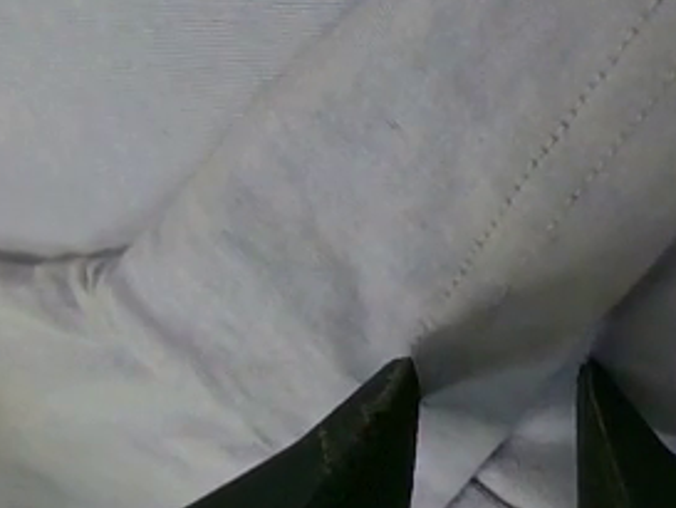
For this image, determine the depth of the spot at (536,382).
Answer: The photo places the spot at (536,382) at a depth of 14.0 cm.
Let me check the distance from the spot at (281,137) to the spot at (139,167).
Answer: The spot at (281,137) and the spot at (139,167) are 4.1 cm apart.
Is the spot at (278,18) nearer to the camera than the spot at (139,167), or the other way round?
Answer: Measured from the camera, the closer of the spot at (139,167) and the spot at (278,18) is the spot at (278,18).
